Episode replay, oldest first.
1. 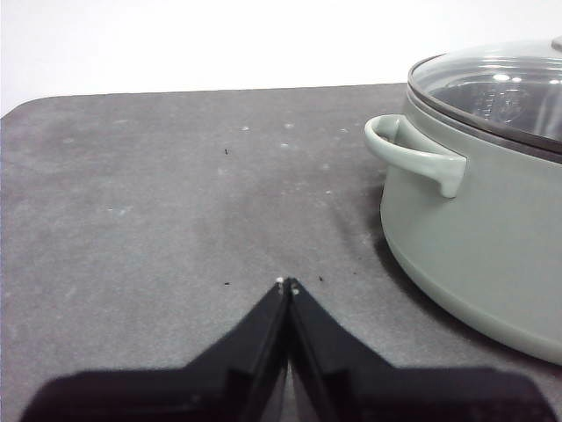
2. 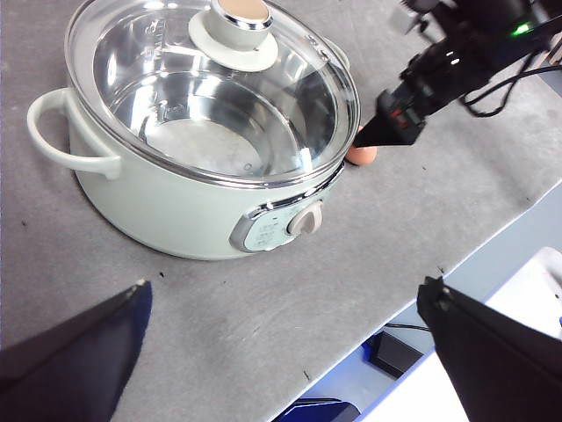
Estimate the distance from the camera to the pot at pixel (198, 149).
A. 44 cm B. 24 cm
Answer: A.
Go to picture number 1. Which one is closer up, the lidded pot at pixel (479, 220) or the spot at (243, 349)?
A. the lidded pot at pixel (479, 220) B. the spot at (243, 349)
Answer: B.
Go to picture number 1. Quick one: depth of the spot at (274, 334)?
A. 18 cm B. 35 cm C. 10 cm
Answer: C.
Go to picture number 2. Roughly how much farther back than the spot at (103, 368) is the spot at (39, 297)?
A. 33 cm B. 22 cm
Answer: B.
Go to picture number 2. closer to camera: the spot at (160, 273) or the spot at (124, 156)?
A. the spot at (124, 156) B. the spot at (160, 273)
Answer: A.
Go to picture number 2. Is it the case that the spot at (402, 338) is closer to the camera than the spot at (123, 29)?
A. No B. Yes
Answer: A.
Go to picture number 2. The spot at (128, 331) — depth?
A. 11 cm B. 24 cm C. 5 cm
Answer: A.
